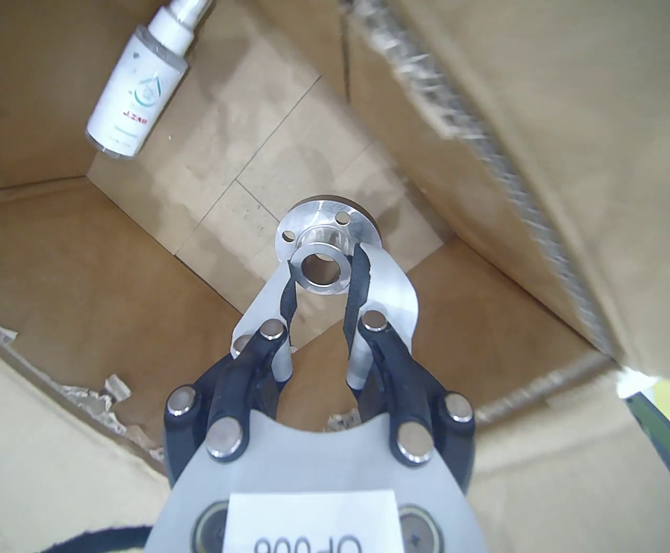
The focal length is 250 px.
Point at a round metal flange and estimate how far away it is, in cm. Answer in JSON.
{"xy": [320, 231], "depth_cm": 12.4}
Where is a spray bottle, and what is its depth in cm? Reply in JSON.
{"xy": [152, 66], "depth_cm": 16.8}
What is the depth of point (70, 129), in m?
0.187
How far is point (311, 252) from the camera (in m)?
0.122
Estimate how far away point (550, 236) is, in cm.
6.7
